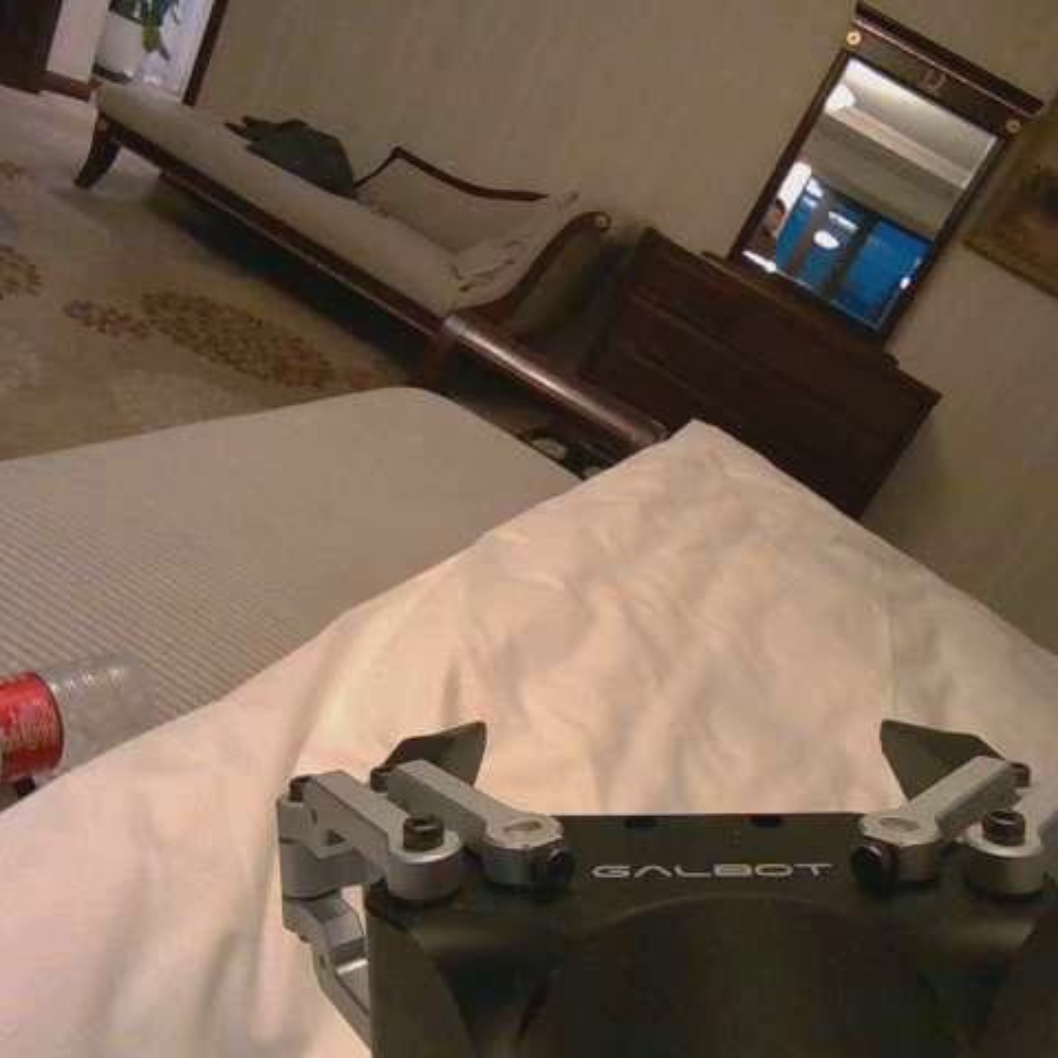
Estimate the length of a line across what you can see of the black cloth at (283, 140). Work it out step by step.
True span ≈ 46.6 cm
Opposite edges: (243, 120), (354, 175)
Apparent span = √((354 − 243)² + (175 − 120)²) = 124 px
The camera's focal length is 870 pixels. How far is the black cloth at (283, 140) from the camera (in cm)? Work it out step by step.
Distance from the camera = focal length × true span / apparent span = 870 × 46.6 / 124 = 327.0 cm
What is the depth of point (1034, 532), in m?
3.348
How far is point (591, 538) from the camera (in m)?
0.905
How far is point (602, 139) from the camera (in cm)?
329.6
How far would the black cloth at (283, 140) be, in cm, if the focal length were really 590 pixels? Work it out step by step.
Distance from the camera = focal length × true span / apparent span = 590 × 46.6 / 124 = 221.7 cm
